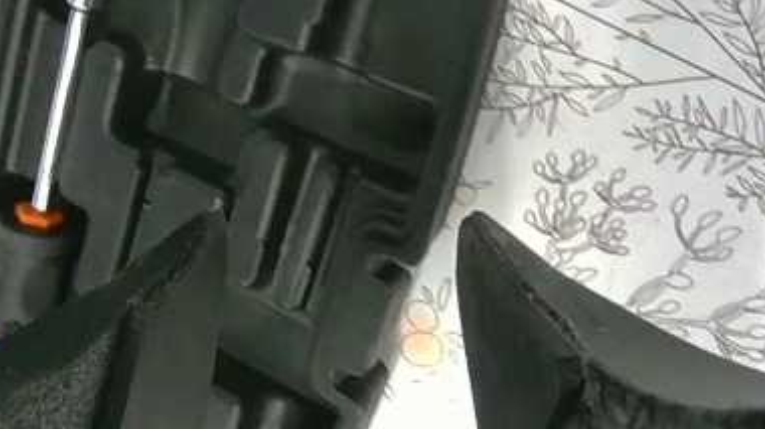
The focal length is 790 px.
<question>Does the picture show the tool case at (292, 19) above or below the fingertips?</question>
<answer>above</answer>
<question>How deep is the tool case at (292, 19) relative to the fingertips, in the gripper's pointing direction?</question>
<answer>~7.2 cm</answer>
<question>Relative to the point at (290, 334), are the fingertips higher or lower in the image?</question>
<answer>higher</answer>
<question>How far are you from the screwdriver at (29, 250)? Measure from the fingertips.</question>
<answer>~13.2 cm</answer>
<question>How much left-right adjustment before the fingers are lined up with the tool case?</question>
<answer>1.3 cm left</answer>
